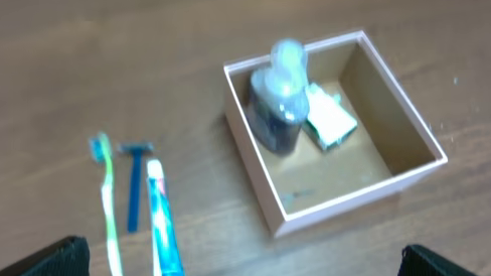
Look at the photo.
**After rotating the image a quarter turn to the left, would the toothpaste tube sit above or below the bottle at [278, 104]?**
below

**Shifting the gripper to the camera's left: is that moving closer to the toothpaste tube?**
yes

**In a NumPy image array indexed as img[row, col] with row 0 at the top, is the row index of the toothpaste tube larger than that of the bottle at [278, 104]?**
yes

